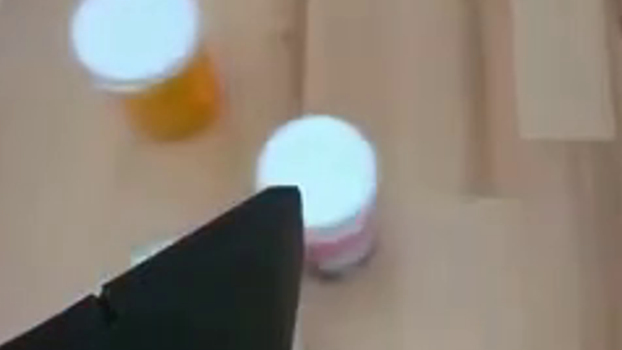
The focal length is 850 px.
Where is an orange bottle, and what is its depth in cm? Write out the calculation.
Position in the image: (139, 50)
Opposite edges: (90, 72), (201, 44)
Size in pixels = √((201 - 90)² + (72 - 44)²) = 114 px
Physical size ≈ 3.9 cm
Depth = focal length × physical size / size in pixels = 850 × 3.9 / 114 = 29.1 cm
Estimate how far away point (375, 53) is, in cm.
38.0
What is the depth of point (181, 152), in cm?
35.4
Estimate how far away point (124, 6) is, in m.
0.309
